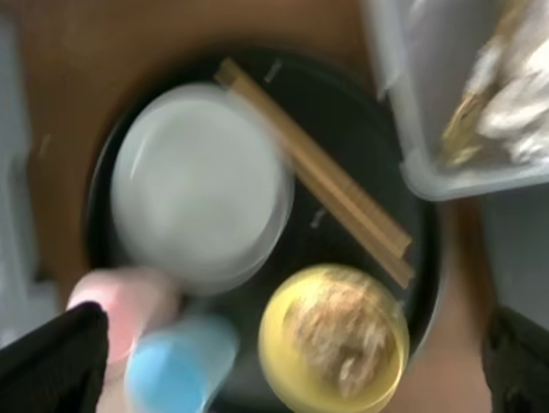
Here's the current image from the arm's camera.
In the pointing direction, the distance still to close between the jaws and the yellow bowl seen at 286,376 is 0.204 m.
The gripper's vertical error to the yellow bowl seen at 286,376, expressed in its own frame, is 0.256 m down.
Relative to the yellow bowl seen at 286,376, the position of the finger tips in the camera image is higher.
